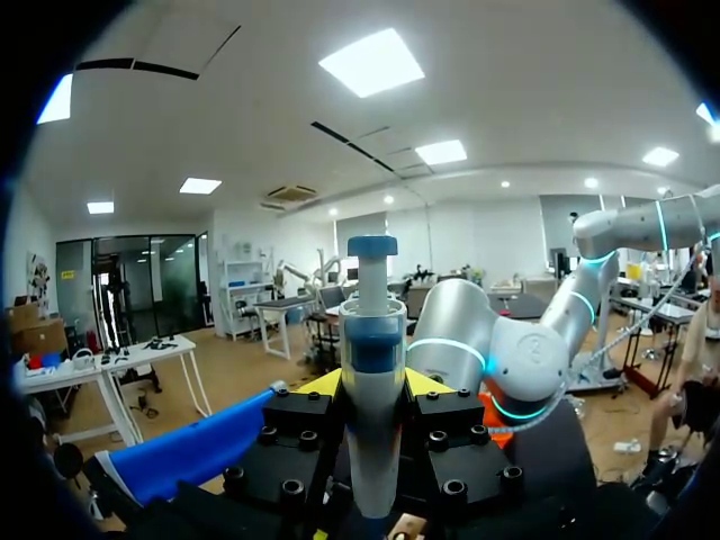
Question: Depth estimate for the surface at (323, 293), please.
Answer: I'd estimate 2343 millimeters.

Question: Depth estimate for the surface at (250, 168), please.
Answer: I'd estimate 2649 millimeters.

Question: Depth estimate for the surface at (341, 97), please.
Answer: I'd estimate 1567 millimeters.

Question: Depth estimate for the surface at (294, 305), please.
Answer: I'd estimate 3133 millimeters.

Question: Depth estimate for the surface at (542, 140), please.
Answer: I'd estimate 1974 millimeters.

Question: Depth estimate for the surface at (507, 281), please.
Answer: I'd estimate 3430 millimeters.

